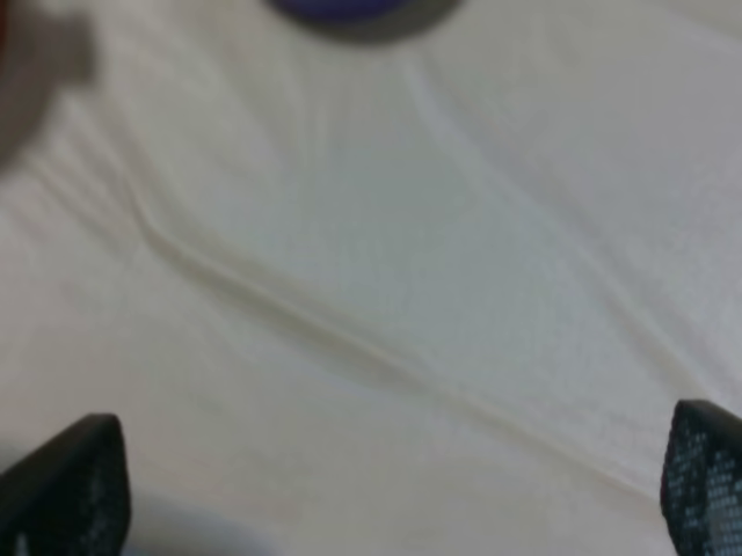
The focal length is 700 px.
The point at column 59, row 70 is 0.00 metres above the work surface.
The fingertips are 0.24 metres off the work surface.
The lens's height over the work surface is 0.36 metres.
